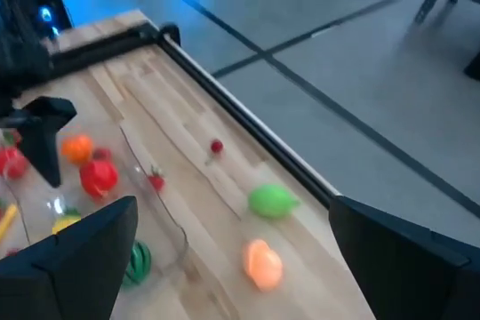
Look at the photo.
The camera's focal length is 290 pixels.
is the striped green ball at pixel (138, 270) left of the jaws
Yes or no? yes
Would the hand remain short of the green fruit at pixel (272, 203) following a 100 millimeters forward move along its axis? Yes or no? yes
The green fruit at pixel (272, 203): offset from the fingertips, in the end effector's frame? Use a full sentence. Move the gripper 77 millimeters to the right, 163 millimeters down and 296 millimeters forward.
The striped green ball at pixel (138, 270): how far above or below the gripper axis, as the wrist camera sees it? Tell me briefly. Looks like 200 millimeters down.
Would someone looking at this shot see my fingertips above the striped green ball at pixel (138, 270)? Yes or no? Yes.
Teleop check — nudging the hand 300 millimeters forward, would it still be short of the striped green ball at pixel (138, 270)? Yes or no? no
